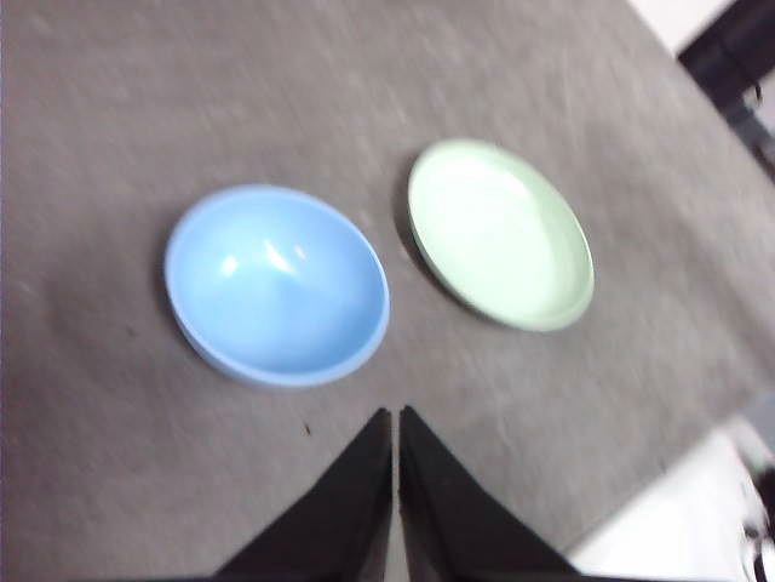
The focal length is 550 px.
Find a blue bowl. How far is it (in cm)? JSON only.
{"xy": [276, 284], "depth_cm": 37.4}
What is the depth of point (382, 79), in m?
0.555
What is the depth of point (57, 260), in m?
0.327
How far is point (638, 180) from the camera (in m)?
0.703
